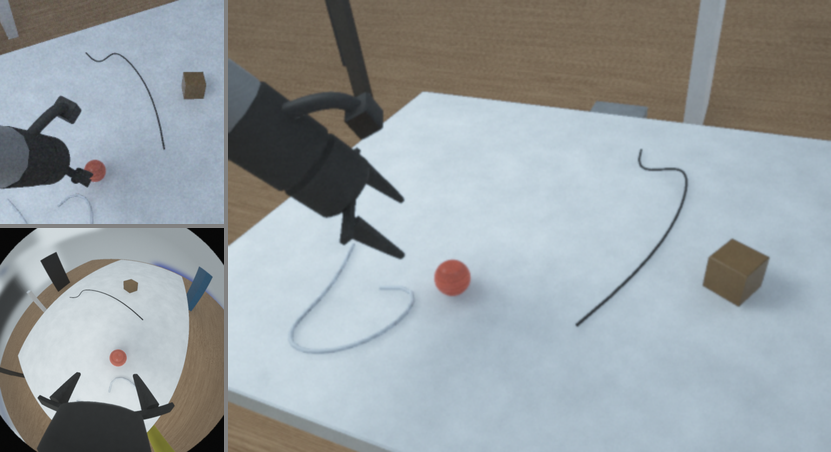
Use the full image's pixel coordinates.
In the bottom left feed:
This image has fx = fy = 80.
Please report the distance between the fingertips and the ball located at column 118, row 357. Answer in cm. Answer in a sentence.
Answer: The Euclidean distance from the gripper fingertips to the ball located at column 118, row 357 is 6.1 cm.
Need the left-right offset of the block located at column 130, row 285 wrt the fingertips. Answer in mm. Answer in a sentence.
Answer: To line the gripper up with the block located at column 130, row 285, it needs to move 77 mm to the right.
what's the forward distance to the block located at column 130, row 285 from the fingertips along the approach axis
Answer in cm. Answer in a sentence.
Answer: Counting only the direction the gripper points, the block located at column 130, row 285 is ahead of the jaw tips by 21.0 cm.
